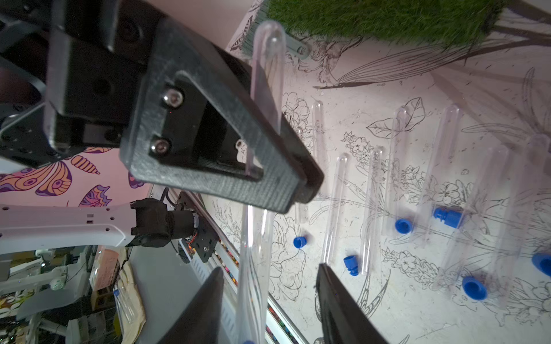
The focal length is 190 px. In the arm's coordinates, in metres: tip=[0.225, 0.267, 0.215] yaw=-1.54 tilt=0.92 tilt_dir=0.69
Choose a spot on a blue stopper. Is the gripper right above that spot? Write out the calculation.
Blue stopper: at (475, 289)
Going straight down, the gripper lands at: (272, 278)
Error right in the image ≈ 0.088 m
Error up in the image ≈ -0.033 m
Image right, in the arm's axes = (cos(yaw), sin(yaw)) = (cos(-1.54), sin(-1.54)) = (0.031, -1.000)
Image up, in the arm's axes = (-sin(yaw), cos(yaw)) = (1.000, 0.031)
Move = error right × image right + error up × image up = 0.088 × (0.031, -1.000) + (-0.033) × (1.000, 0.031) = (-0.030, -0.089) m
Target = tip + move = (0.225, 0.267) + (-0.030, -0.089) = (0.195, 0.178) m
Length of the move = √((-0.030)² + (-0.089)²) = 0.094 m
Lined up (within 0.02 m)? 0.094 ≥ 0.02, so no
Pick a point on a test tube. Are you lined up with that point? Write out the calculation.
Test tube: at (328, 253)
Going straight down, the gripper lands at: (272, 278)
Error right in the image ≈ -0.059 m (measured parallel to the ground, though from here the point appears right of the landing spot)
Error up in the image ≈ -0.023 m (measured parallel to the ground, though from here the point appears above the landing spot)
Image right, in the arm's axes = (cos(yaw), sin(yaw)) = (cos(-1.54), sin(-1.54)) = (0.031, -1.000)
Image up, in the arm's axes = (-sin(yaw), cos(yaw)) = (1.000, 0.031)
Move = error right × image right + error up × image up = -0.059 × (0.031, -1.000) + (-0.023) × (1.000, 0.031) = (-0.025, 0.058) m
Target = tip + move = (0.225, 0.267) + (-0.025, 0.058) = (0.200, 0.325) m
Length of the move = √((-0.025)² + 0.058²) = 0.063 m
Lined up (within 0.02 m)? 0.063 ≥ 0.02, so no
